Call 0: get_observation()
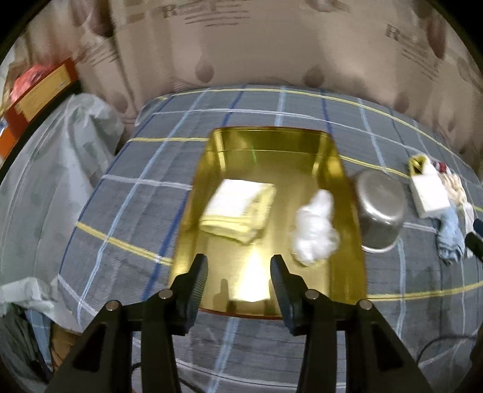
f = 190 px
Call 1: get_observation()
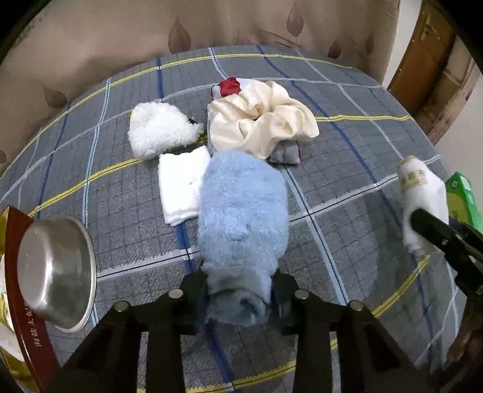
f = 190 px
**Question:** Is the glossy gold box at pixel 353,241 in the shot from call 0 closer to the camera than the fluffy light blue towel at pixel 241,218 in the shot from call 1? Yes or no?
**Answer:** No

